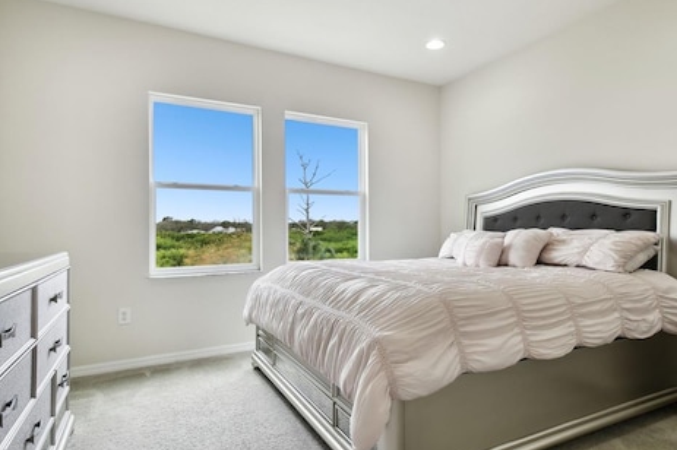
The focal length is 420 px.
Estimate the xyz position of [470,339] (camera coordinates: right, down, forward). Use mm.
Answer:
(510, 442, 1574)

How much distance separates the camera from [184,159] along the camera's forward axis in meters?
3.61

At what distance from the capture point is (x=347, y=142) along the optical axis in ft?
14.0

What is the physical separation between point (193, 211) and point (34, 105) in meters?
1.25

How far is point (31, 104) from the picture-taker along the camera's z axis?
10.1 ft

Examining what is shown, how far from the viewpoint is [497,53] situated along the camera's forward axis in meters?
3.74

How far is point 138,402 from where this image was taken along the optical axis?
2.64 metres

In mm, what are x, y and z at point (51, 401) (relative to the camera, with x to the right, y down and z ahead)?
(-1194, 742, 1863)

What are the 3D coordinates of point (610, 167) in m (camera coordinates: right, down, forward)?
(1.97, -0.42, 2.90)

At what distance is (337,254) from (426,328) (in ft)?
8.93

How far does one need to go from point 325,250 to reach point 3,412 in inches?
120

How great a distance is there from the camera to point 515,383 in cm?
174

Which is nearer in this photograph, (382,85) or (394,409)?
(394,409)

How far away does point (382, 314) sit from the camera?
1.59m

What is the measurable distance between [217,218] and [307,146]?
1.08 metres

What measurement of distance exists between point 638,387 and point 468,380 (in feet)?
3.97

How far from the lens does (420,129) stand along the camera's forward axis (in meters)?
4.54

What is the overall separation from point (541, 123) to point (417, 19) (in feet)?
4.39

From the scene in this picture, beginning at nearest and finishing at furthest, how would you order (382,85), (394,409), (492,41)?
(394,409)
(492,41)
(382,85)

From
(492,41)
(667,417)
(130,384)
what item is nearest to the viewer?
(667,417)

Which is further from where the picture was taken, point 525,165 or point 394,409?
point 525,165

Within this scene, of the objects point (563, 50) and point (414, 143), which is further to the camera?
point (414, 143)

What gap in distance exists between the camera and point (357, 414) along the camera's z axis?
56.2 inches
